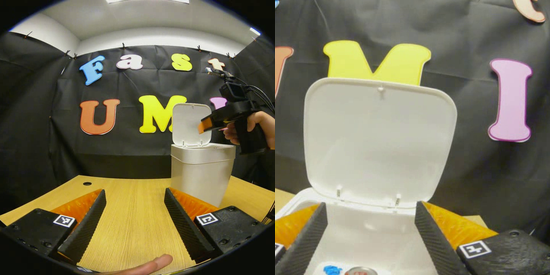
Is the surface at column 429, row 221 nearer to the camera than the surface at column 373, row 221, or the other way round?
The surface at column 429, row 221

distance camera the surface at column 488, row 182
~24.1 inches

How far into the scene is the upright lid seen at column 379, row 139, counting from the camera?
~8.9 inches

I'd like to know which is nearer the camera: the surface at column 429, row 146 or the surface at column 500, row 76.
The surface at column 429, row 146

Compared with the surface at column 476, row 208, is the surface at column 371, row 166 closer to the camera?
Yep

